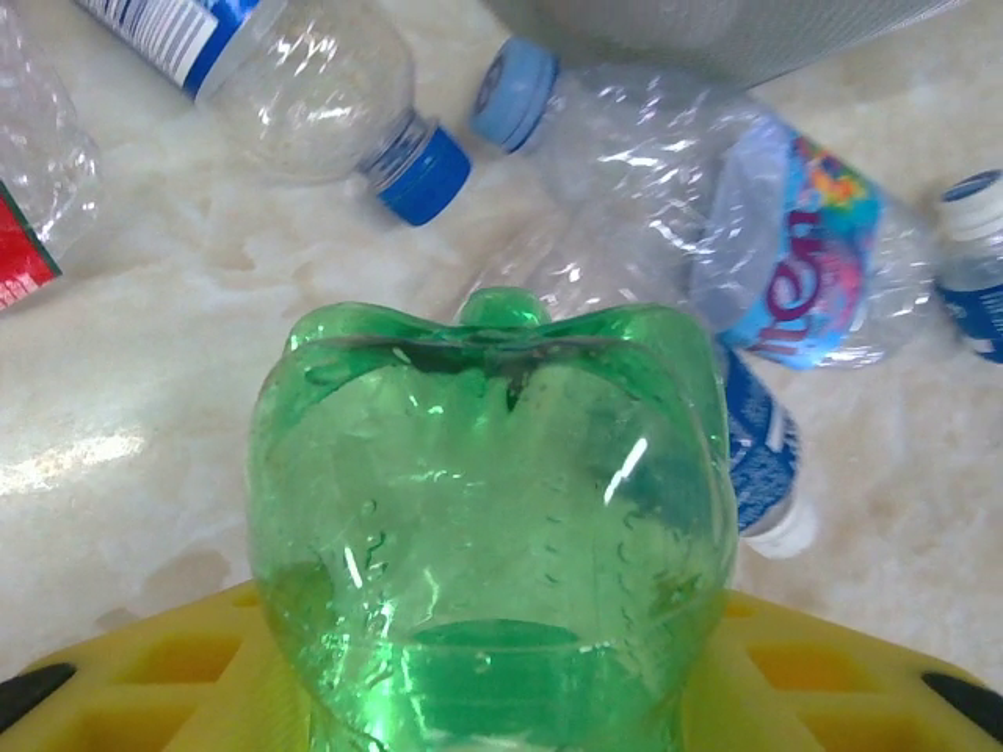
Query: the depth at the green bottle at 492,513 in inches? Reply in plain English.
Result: The distance from the camera to the green bottle at 492,513 is 2.7 in.
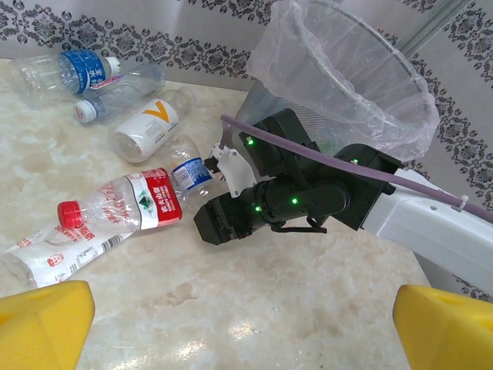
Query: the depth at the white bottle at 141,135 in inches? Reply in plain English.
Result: The distance from the camera to the white bottle at 141,135 is 18.0 in.
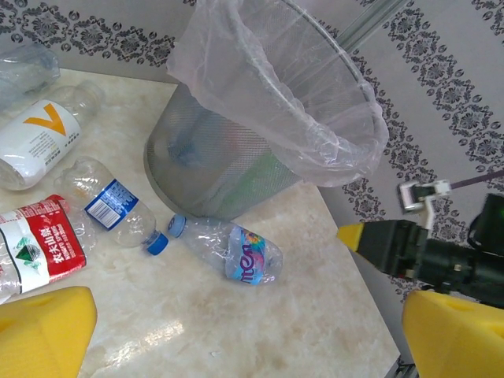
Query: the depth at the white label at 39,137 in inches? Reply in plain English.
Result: The distance from the camera to the white label at 39,137 is 13.8 in.
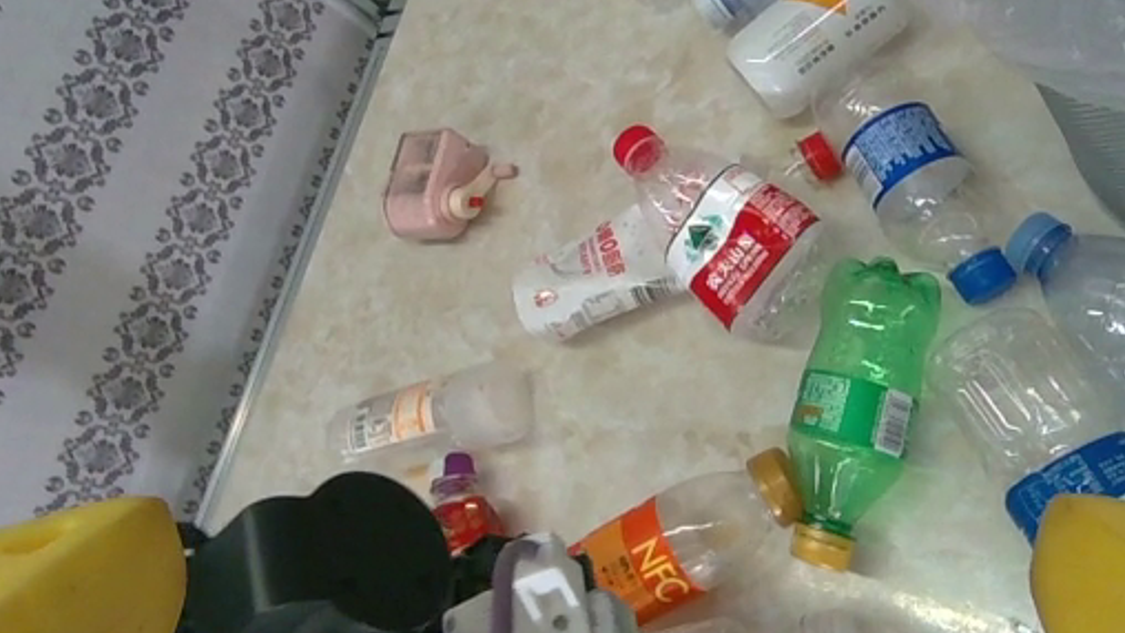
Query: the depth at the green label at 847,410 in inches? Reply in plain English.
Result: The distance from the camera to the green label at 847,410 is 17.1 in.
